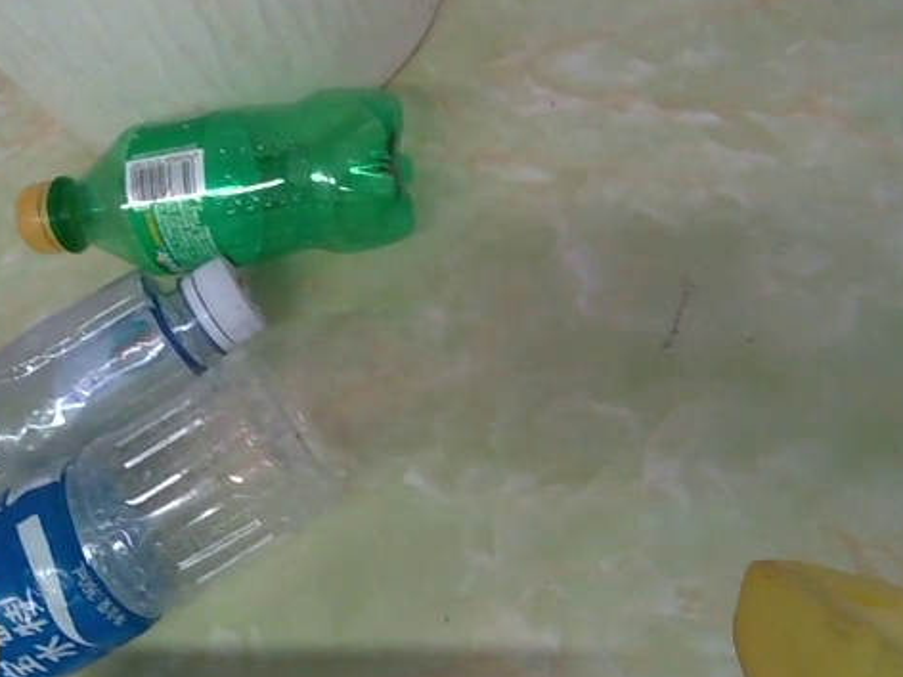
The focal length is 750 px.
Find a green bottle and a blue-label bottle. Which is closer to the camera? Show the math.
Green bottle: at (238, 190), depth: about 26.5 cm
Blue-label bottle: at (140, 526), depth: about 21.7 cm
Depths: 21.7 < 26.5
Answer: blue-label bottle
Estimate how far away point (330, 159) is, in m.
0.259
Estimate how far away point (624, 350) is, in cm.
26.0
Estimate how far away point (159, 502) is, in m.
0.217
